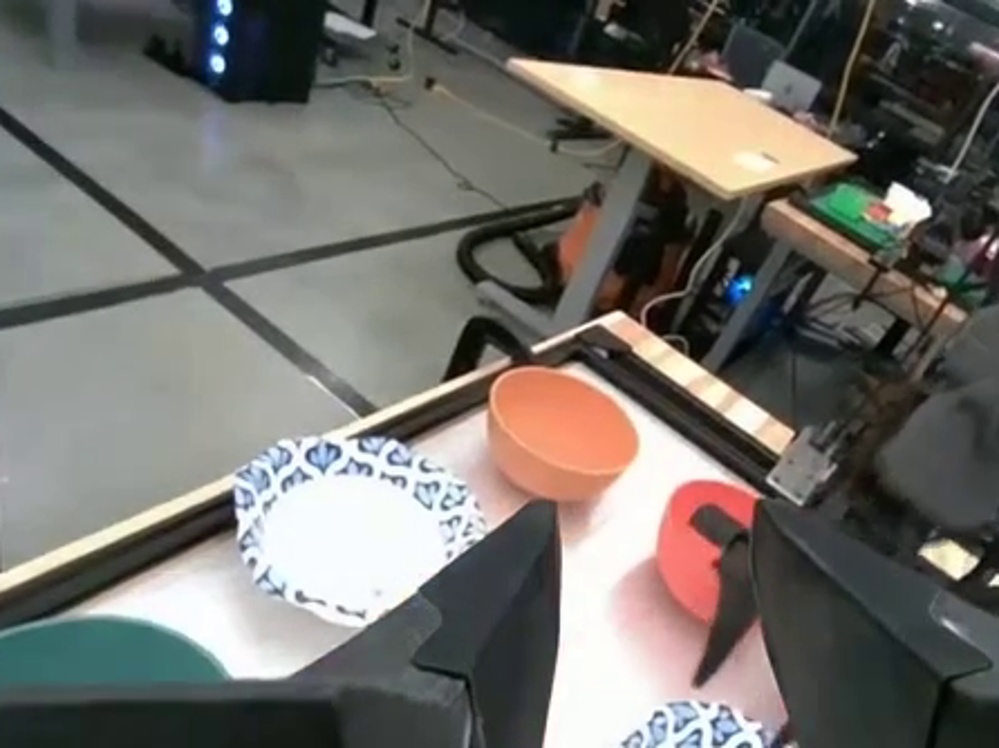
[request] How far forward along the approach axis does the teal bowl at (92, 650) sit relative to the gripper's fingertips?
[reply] 8.4 inches
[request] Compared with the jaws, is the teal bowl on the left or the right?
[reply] Left
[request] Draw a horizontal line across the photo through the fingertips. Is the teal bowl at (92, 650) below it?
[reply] Yes
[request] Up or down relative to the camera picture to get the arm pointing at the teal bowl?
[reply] Down
